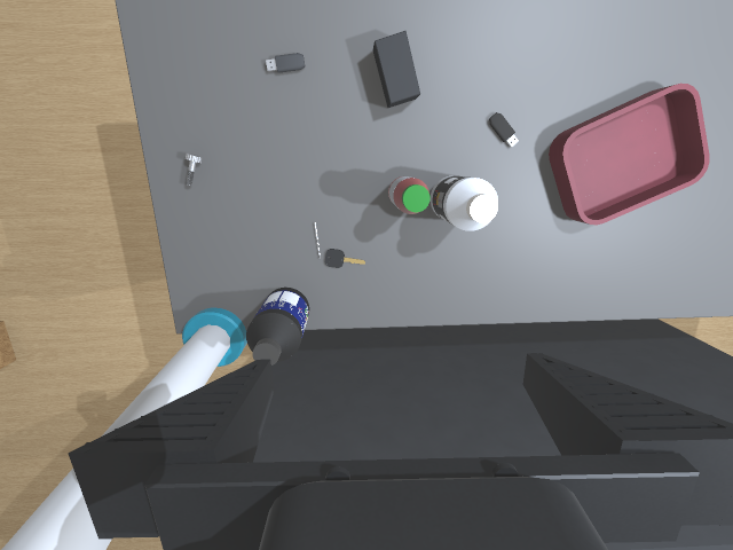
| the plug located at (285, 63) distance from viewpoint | 45.0 cm |
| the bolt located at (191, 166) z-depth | 47.7 cm |
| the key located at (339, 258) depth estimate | 53.0 cm |
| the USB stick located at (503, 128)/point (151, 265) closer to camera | the USB stick located at (503, 128) |
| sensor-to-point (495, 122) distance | 48.0 cm |
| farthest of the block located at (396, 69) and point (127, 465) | the block located at (396, 69) |
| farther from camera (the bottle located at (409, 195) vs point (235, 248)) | point (235, 248) |
